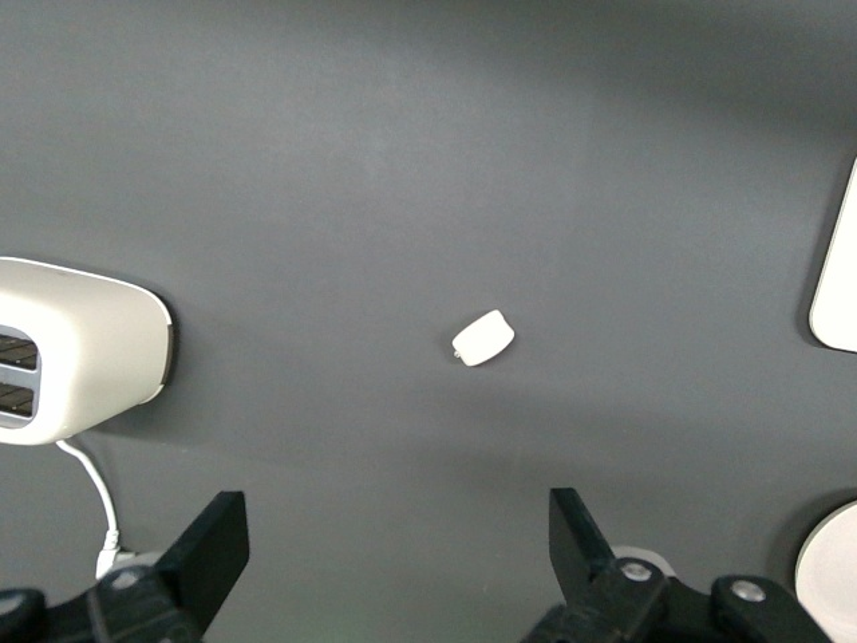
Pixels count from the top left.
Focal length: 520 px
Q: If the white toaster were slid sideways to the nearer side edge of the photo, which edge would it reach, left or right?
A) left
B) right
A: A
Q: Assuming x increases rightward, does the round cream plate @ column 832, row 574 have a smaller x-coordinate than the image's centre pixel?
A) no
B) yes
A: A
